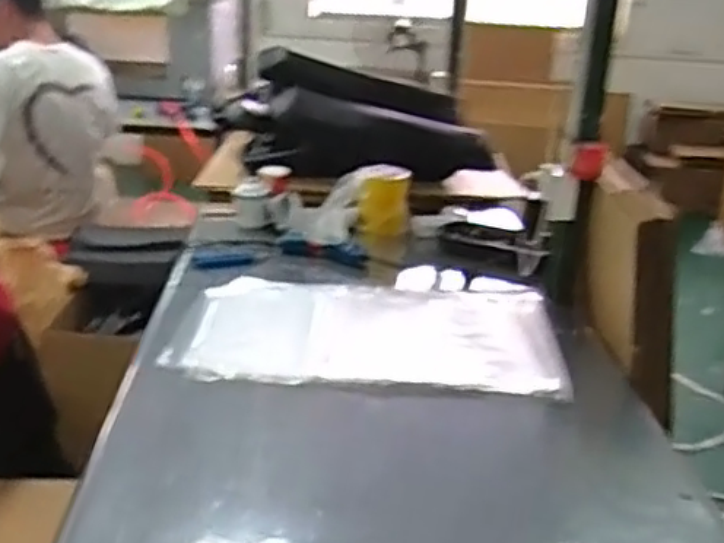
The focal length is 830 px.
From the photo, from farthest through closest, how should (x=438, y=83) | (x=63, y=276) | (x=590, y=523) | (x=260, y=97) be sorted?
(x=438, y=83), (x=260, y=97), (x=63, y=276), (x=590, y=523)

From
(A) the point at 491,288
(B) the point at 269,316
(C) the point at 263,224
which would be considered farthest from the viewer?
(C) the point at 263,224

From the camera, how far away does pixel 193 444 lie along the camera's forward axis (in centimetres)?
108.0

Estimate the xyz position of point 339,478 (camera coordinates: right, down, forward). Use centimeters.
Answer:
(-2.9, 26.6, 107.1)

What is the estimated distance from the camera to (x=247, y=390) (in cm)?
124.2

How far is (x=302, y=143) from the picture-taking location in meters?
2.050

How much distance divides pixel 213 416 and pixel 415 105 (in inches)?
49.52

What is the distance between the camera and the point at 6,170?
7.826ft

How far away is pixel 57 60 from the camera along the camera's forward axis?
230.5 cm

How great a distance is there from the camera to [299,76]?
2212 mm

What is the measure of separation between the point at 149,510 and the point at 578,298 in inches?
34.69

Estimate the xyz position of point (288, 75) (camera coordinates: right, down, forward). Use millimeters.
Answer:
(-199, -530, 2238)

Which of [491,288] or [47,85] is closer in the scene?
[491,288]

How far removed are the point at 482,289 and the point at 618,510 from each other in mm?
665

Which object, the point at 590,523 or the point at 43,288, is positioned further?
the point at 43,288

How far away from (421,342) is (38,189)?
154.5cm

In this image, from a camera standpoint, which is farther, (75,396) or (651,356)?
(75,396)

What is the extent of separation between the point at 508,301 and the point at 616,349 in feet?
0.823

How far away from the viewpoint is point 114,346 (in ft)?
6.798

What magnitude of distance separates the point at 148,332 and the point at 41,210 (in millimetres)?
1275

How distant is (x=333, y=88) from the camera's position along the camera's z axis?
7.321 ft

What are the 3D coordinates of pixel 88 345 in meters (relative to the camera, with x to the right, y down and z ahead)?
(-0.680, 0.183, 2.050)

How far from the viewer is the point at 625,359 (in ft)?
4.361
